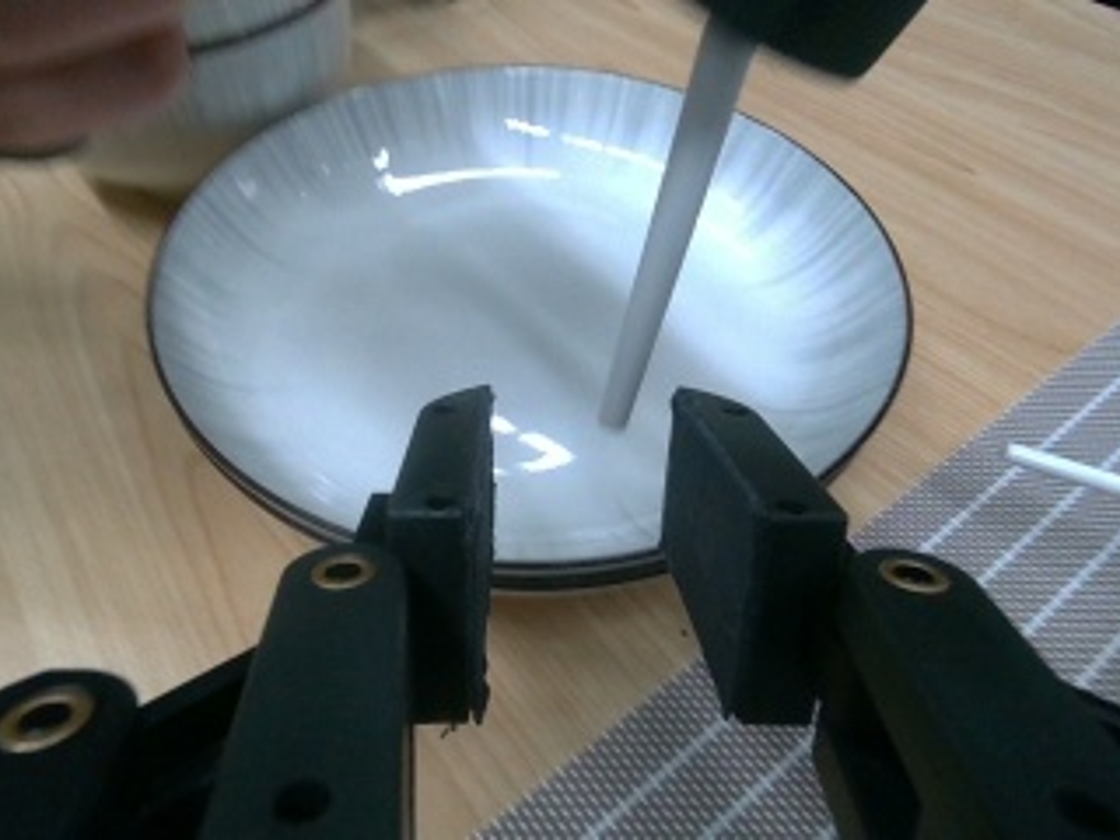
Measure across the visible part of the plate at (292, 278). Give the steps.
Real size ≈ 16.9 cm
Edges: (148, 327), (911, 327)
Size in the image = 911 − 148 = 763 px
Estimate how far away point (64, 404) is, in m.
0.203
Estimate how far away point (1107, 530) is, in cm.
18.0
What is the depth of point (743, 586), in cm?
7.6
